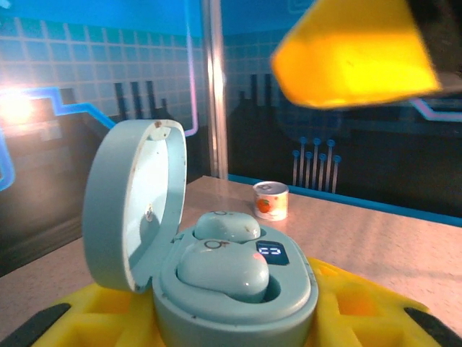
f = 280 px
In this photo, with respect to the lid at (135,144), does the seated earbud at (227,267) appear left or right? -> Right.
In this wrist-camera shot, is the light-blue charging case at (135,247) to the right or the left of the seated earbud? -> Left.
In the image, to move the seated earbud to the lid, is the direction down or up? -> Up.
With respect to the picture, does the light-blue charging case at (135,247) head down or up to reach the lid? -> Up.
